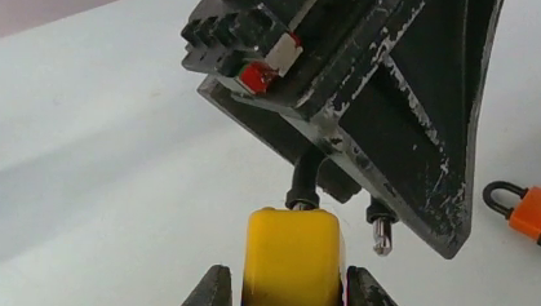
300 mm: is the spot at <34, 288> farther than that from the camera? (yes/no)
Yes

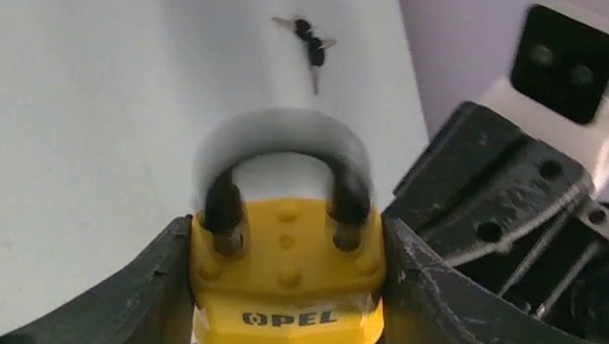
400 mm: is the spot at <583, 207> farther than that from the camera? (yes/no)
No

